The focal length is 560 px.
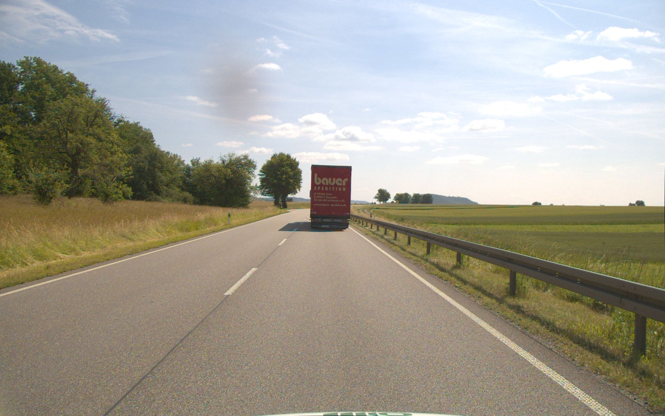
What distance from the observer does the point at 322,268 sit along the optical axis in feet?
45.2

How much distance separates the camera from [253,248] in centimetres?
1950

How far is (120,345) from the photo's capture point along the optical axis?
609 cm

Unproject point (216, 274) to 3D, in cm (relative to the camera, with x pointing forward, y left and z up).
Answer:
(1217, 265, -145)

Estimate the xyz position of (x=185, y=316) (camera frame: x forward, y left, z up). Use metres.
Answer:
(7.63, 2.09, -1.46)

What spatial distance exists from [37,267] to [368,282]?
883 cm

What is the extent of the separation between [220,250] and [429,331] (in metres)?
12.8

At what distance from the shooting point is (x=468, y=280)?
11.6 meters

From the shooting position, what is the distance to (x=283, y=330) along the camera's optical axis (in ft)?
22.4

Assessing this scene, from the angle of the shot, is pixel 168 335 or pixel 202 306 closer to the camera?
pixel 168 335

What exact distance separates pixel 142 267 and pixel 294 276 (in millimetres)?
4125

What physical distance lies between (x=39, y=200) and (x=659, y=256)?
43.4 meters

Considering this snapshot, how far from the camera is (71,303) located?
862cm

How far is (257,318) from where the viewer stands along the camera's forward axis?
297 inches

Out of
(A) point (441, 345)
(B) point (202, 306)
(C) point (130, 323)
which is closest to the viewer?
(A) point (441, 345)

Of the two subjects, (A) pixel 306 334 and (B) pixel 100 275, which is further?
(B) pixel 100 275

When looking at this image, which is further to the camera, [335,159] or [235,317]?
[335,159]

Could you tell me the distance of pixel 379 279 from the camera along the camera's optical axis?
11.8 m

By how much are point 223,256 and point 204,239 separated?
774 cm

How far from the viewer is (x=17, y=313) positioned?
7.92m

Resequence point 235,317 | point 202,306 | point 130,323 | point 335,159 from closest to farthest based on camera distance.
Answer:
point 130,323 → point 235,317 → point 202,306 → point 335,159

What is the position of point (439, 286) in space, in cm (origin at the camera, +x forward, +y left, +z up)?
(1085, -197, -152)

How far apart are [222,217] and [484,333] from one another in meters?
40.2
